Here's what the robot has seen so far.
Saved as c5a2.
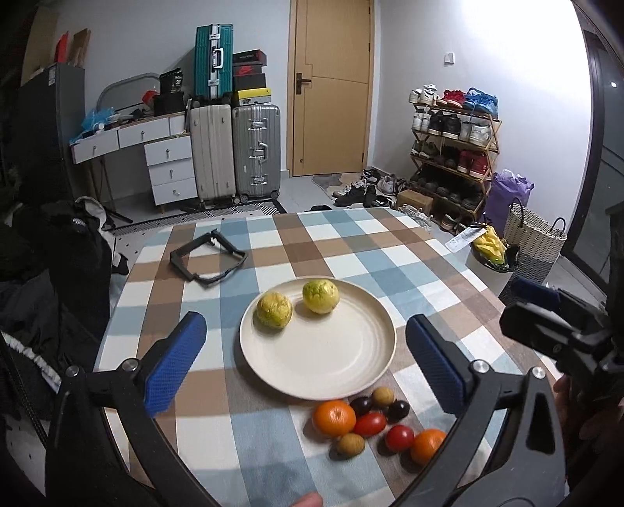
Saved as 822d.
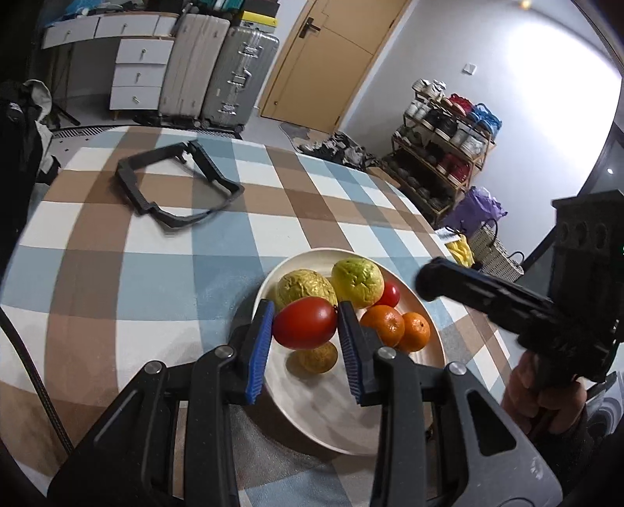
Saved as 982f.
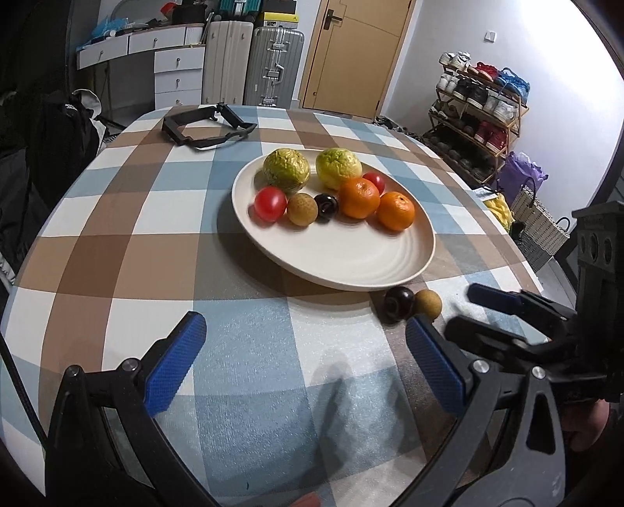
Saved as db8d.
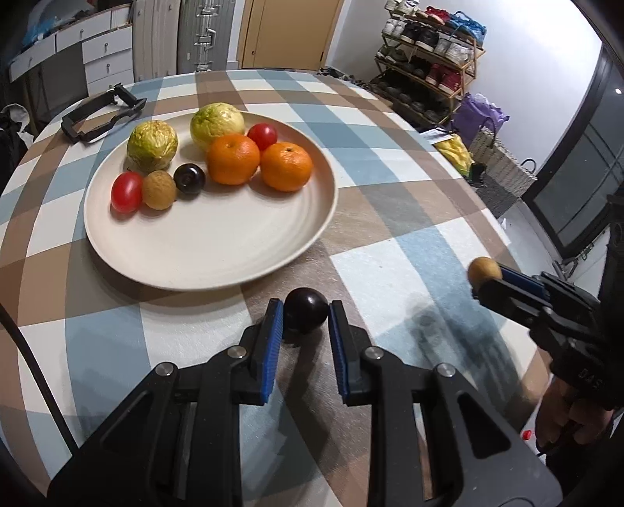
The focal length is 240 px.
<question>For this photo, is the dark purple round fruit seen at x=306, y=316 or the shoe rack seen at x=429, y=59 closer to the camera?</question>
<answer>the dark purple round fruit</answer>
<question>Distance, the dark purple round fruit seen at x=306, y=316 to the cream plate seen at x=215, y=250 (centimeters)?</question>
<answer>about 7.5 centimeters</answer>
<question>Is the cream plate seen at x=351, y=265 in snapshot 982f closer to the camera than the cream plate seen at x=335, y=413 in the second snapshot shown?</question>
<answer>no</answer>
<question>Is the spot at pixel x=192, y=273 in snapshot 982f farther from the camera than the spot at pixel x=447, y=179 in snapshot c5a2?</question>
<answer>no</answer>
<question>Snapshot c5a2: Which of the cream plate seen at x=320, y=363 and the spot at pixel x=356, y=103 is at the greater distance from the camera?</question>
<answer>the spot at pixel x=356, y=103</answer>
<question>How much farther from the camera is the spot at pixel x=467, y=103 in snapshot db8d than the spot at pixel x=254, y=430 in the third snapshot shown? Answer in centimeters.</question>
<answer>82.8 centimeters</answer>
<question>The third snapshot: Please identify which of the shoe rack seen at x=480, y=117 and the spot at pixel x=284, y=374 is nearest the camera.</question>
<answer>the spot at pixel x=284, y=374</answer>
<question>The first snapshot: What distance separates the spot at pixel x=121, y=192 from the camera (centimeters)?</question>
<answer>about 173.1 centimeters</answer>
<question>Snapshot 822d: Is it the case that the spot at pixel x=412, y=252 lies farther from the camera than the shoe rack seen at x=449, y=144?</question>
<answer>no</answer>
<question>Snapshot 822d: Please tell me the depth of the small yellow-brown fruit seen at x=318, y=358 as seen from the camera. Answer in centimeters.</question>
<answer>about 15.4 centimeters</answer>
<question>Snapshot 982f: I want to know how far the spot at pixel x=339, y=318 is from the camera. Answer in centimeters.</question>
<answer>about 16.4 centimeters</answer>
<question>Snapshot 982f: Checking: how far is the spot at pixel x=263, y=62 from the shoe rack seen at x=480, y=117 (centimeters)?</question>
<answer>about 153.3 centimeters</answer>
